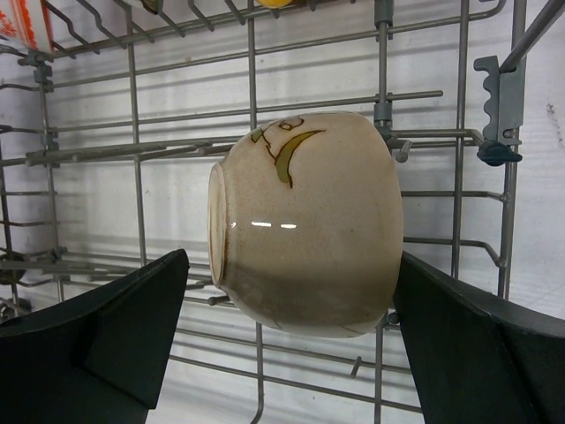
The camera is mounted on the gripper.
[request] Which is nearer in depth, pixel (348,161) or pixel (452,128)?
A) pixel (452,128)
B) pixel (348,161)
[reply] B) pixel (348,161)
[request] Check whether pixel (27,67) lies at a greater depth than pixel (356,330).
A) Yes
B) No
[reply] A) Yes
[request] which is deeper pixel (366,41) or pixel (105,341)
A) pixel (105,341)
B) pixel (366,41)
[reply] B) pixel (366,41)
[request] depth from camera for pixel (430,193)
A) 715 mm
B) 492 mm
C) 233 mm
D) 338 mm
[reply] C) 233 mm
